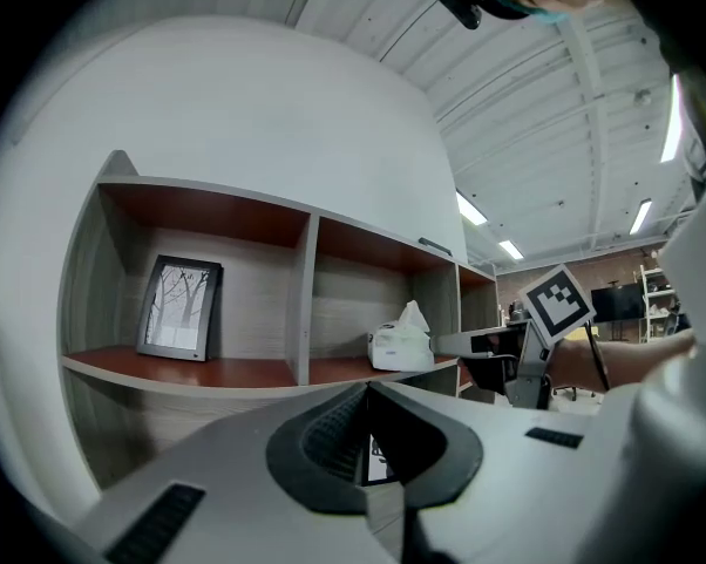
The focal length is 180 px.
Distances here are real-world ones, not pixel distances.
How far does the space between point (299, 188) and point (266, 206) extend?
0.183 meters

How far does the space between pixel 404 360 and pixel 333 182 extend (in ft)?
1.307

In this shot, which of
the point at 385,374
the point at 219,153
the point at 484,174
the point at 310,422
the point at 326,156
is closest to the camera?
the point at 310,422

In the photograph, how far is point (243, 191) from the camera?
0.174m

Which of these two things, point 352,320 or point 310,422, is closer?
point 310,422

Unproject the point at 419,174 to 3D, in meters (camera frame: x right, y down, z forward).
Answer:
(0.238, -0.401, 0.574)

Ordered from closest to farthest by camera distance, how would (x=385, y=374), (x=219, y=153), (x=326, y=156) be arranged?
(x=385, y=374)
(x=219, y=153)
(x=326, y=156)

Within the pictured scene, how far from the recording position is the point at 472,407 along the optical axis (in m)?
0.060

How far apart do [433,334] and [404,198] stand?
397 mm

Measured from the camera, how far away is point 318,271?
1.113 ft

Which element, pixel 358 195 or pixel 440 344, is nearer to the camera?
pixel 440 344

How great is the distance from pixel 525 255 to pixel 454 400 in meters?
5.392

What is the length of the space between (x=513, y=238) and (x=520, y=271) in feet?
4.569

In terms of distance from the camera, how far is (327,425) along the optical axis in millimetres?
64

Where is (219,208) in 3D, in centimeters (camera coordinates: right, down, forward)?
(-16.8, -9.5, 18.9)

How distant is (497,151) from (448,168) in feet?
4.675

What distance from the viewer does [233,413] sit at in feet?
0.712

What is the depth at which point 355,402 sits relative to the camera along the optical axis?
0.086m

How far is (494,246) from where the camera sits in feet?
10.616

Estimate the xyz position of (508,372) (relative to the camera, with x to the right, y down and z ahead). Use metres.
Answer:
(0.188, 0.108, 0.154)

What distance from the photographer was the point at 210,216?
0.204 metres

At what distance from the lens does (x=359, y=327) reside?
1.176ft

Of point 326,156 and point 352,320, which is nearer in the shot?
point 352,320
